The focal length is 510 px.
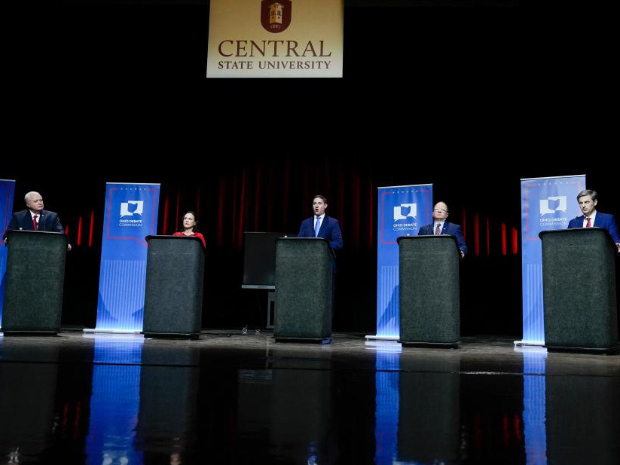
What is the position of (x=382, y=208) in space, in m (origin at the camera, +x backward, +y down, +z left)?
(-6.15, -0.29, -0.87)

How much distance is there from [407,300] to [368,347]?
1.89 feet

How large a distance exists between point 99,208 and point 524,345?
19.4 ft

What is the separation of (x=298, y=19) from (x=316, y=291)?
3.71 m

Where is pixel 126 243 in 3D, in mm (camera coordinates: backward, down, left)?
(-6402, 132, 2257)

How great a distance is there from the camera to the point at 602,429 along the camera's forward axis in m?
1.04

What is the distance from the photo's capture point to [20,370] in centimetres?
196

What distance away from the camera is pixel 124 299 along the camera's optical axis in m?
6.38

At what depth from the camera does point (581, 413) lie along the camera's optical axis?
1.24 meters

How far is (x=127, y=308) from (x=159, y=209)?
1.63 meters

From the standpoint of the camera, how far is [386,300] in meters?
6.03

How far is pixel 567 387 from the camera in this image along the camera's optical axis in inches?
69.5

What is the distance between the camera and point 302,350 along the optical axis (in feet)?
12.0

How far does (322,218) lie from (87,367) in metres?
3.32

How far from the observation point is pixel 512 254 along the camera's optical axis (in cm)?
658

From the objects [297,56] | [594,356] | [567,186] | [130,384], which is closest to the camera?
[130,384]

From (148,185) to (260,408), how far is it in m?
5.62

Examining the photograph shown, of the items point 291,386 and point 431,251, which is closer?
point 291,386

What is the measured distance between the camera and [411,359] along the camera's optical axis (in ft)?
9.96

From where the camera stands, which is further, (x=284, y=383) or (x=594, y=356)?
(x=594, y=356)

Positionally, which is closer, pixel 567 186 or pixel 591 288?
pixel 591 288

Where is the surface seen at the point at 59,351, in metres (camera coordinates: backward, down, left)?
(-3.00, 0.69, 1.45)

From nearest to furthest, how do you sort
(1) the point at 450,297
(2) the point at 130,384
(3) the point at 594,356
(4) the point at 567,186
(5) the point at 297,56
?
1. (2) the point at 130,384
2. (3) the point at 594,356
3. (1) the point at 450,297
4. (4) the point at 567,186
5. (5) the point at 297,56
